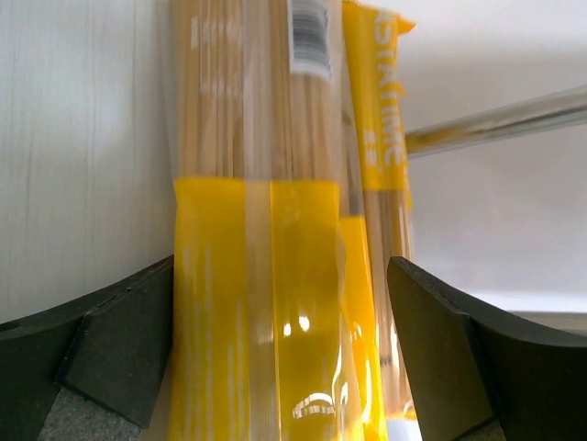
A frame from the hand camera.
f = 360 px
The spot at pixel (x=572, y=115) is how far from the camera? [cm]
25.7

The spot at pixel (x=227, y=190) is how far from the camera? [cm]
13.4

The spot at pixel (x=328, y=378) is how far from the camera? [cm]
13.2

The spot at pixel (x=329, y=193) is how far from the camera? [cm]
14.7

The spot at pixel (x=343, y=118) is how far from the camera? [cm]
21.3

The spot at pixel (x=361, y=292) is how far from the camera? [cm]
18.6

